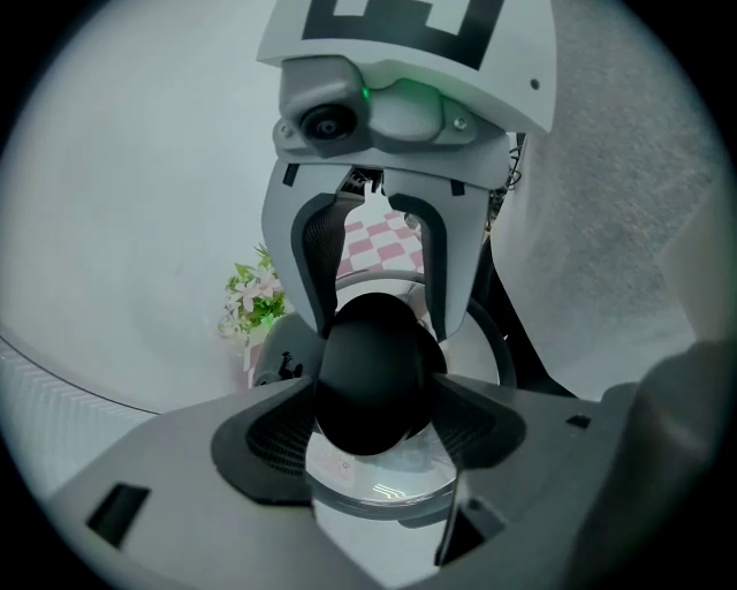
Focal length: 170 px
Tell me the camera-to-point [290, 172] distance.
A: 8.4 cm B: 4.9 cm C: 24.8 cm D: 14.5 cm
A

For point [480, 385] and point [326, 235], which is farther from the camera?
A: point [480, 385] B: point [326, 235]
B

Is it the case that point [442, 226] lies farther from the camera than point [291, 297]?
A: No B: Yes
A

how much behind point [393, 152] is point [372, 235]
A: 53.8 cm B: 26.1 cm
A

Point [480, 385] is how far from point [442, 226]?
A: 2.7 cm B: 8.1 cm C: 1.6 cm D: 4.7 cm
B

